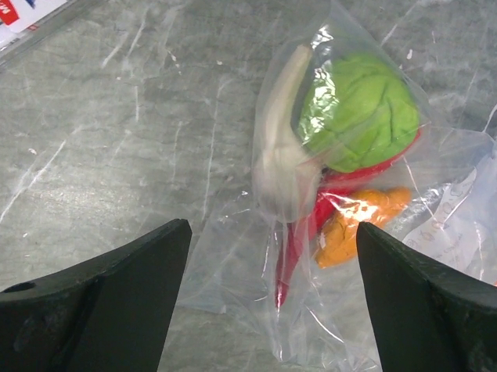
Prompt: Do you need to move left to be aligned with the green ball? Return a boolean.
Response: False

Prompt: Straight-line distance, gripper fingertips to the red chili? No need to be exact.
Response: About 0.10 m

Prompt: How far does the hand have to reach forward to get level with the green ball? No need to be exact.
Response: About 0.06 m

